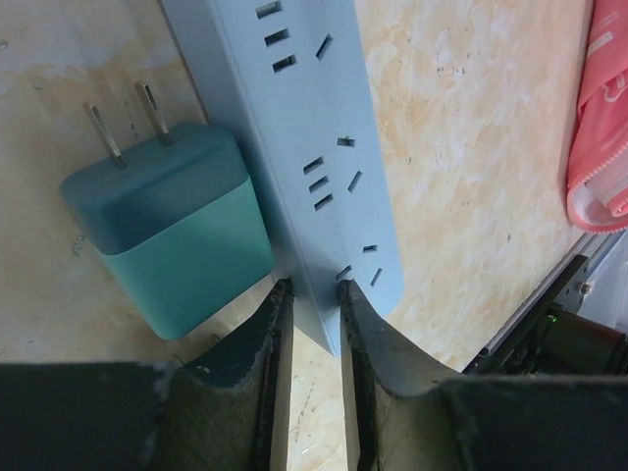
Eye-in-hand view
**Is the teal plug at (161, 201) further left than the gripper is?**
yes

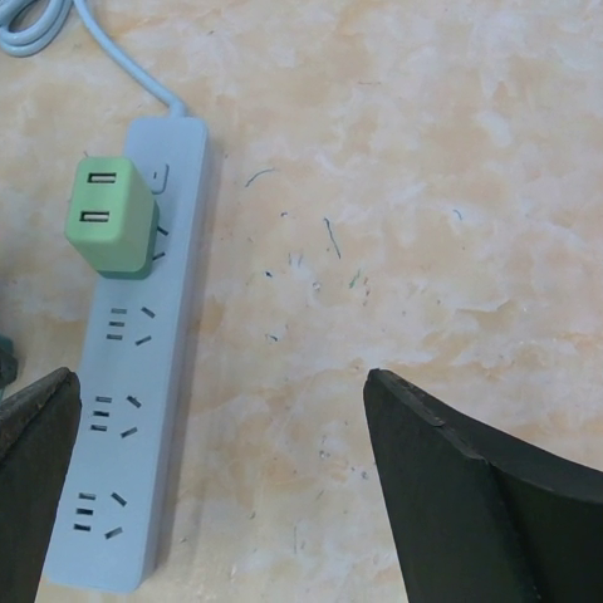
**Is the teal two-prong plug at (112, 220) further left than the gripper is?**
yes

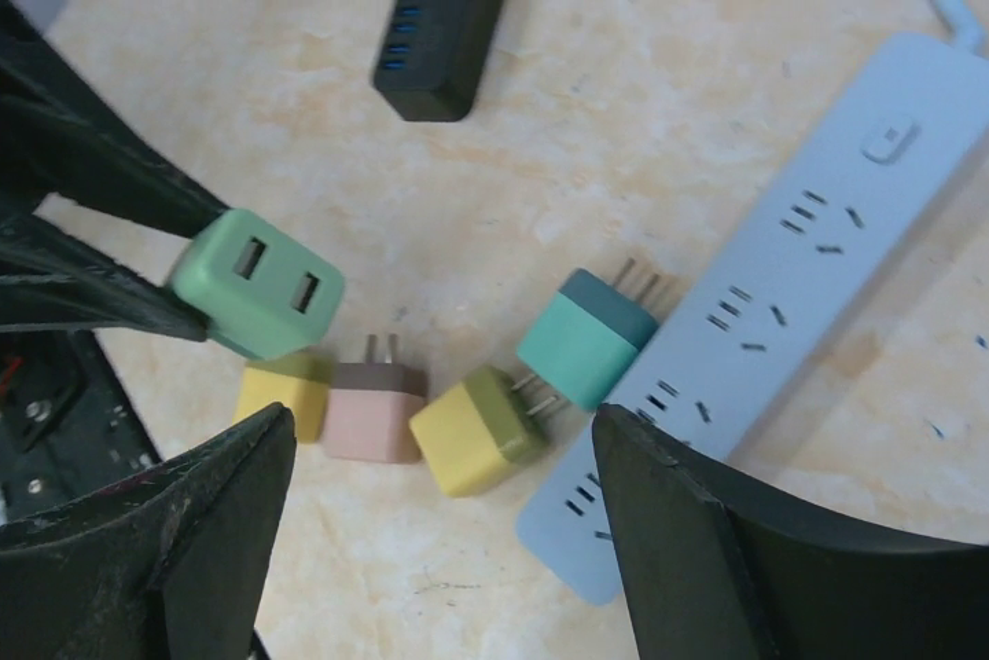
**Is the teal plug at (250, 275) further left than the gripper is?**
yes

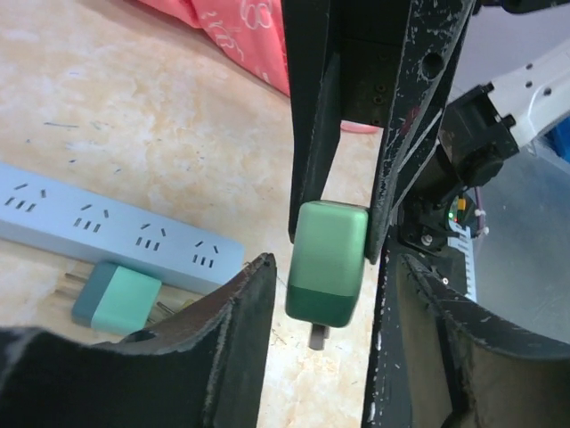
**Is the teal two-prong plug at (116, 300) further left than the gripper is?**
yes

